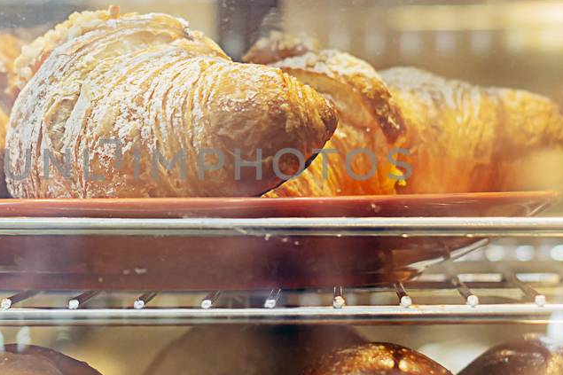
Prompt: What's the range from the camera to the red plate @ (176, 249)? Answer in centimeters. Round it. Just the number.
Response: 46

Prompt: Estimate how far the red plate @ (176, 249) lies from the golden croissant @ (152, 115) in the physical scene. Answer in centimeters. Round it. Just the number.
Response: 5

Prompt: Estimate the camera's range to the golden croissant @ (152, 115). Answer in centimeters. Round it. Just the number.
Response: 44

